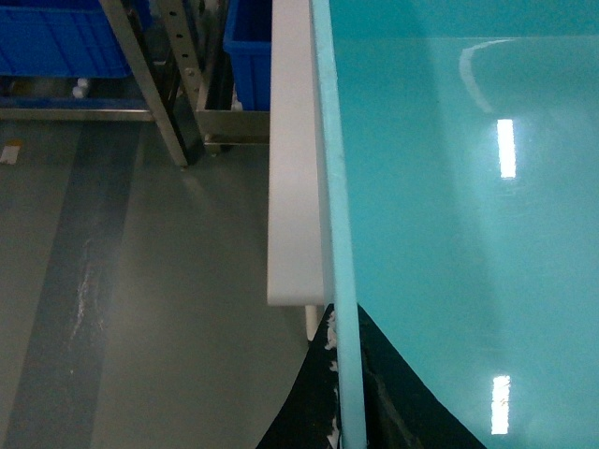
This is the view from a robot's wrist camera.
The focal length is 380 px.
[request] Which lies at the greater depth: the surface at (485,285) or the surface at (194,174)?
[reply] The surface at (194,174).
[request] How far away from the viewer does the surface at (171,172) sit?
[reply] 112.0 cm.
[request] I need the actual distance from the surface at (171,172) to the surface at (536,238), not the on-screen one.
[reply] 109.0 cm.
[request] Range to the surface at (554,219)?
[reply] 17.6 cm.
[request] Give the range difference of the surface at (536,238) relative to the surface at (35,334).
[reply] -74.7 cm.
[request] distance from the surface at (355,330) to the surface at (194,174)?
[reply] 112.1 cm.
